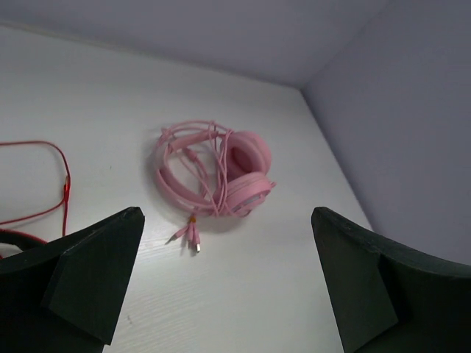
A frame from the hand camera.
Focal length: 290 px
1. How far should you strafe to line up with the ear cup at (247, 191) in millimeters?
right by 23 millimeters
